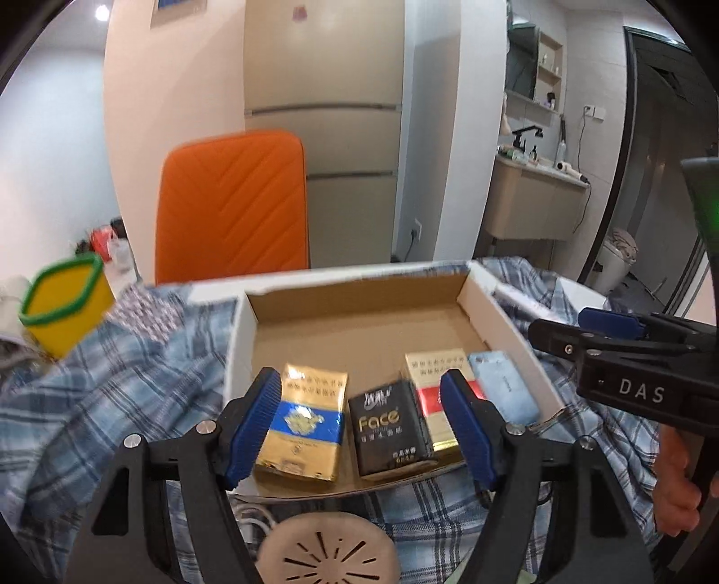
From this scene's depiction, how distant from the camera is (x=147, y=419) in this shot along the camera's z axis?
0.505ft

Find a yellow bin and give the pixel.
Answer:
(63, 310)

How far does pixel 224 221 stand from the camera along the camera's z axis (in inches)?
18.69

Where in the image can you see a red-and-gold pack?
[434, 382]

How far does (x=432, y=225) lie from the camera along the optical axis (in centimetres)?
121.6

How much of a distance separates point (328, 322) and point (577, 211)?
177.2cm

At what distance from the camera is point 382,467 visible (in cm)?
15.0

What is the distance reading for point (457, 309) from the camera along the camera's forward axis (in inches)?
11.83

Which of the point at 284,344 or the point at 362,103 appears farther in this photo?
the point at 362,103

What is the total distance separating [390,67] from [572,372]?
939 mm

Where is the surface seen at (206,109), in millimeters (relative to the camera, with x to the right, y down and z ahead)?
(-732, -917, 945)

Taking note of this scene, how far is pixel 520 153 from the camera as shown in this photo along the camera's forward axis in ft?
3.192

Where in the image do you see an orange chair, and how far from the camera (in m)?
(234, 202), 0.458 m

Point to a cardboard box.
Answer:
(360, 324)

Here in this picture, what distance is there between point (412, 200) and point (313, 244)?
66.2cm

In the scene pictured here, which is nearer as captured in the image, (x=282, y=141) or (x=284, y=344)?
(x=284, y=344)

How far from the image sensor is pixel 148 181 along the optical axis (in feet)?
3.475

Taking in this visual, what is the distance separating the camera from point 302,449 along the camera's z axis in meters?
0.159

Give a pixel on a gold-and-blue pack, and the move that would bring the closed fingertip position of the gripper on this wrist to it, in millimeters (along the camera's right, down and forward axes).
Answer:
(301, 427), offset (-38, 52, 40)

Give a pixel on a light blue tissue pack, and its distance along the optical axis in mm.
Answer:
[503,387], 194 mm

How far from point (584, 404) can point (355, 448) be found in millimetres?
230

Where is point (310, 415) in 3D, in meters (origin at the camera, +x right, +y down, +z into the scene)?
(-0.033, 0.080, 0.178)

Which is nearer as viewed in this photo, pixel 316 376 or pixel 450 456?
pixel 450 456
